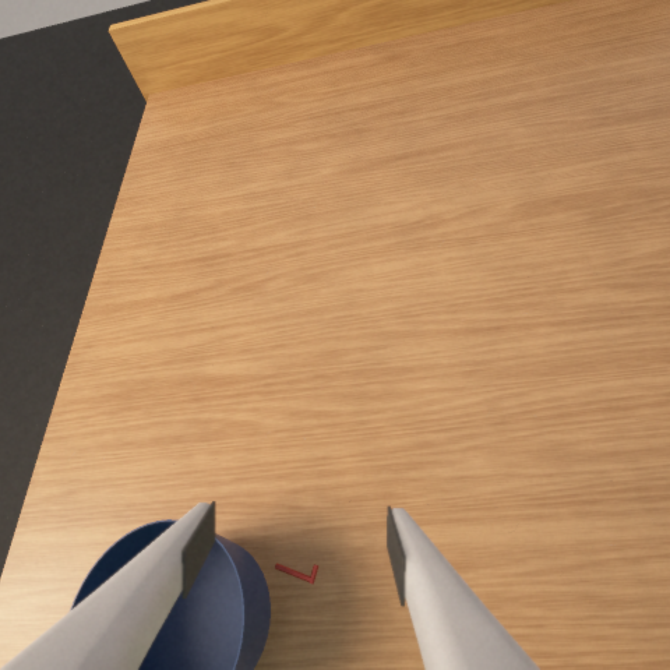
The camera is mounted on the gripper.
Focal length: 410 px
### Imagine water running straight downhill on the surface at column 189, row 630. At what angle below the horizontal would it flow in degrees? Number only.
0

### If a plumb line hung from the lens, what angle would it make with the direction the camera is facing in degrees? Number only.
32

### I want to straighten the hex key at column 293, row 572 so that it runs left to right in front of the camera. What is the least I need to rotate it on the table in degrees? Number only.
17

